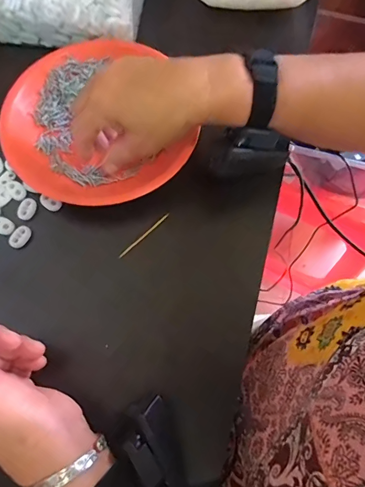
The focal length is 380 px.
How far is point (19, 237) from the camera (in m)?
0.358
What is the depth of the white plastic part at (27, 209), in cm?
36.8
